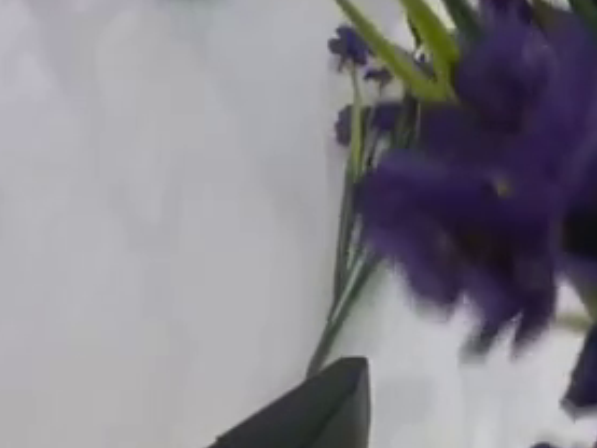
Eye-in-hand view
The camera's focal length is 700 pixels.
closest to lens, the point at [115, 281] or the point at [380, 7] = point at [115, 281]
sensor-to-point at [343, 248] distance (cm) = 41.8
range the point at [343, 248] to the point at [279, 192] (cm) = 6.2
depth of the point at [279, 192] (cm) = 45.3
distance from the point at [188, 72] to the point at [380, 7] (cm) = 16.2
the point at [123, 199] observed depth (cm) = 45.7
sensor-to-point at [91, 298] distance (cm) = 41.4
